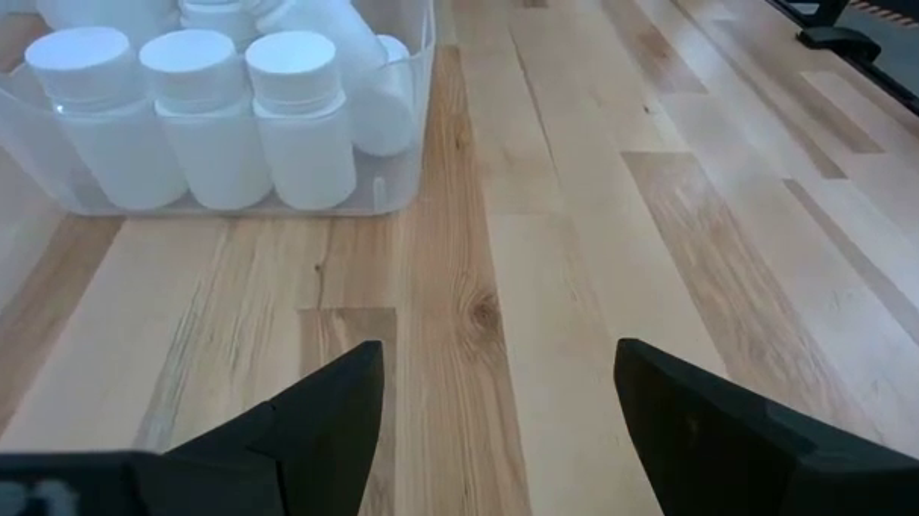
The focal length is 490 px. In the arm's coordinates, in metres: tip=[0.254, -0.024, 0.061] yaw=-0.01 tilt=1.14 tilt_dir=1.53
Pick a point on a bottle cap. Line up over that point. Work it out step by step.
Bottle cap: at (291, 58)
Spot straight below the gripper: (480, 489)
Offset right in the image ≈ -0.077 m
Offset up in the image ≈ 0.133 m
Image right, in the arm's axes = (cos(yaw), sin(yaw)) = (cos(-0.01), sin(-0.01)) = (1.000, -0.010)
Image up, in the arm's axes = (-sin(yaw), cos(yaw)) = (0.010, 1.000)
Move = offset right × image right + offset up × image up = -0.077 × (1.000, -0.010) + 0.133 × (0.010, 1.000) = (-0.076, 0.134) m
Goal = tip + move = (0.254, -0.024) + (-0.076, 0.134) = (0.178, 0.110) m
Distance to move = √((-0.076)² + 0.134²) = 0.154 m
Lined up already (within 0.02 m)? 0.154 ≥ 0.02, so no
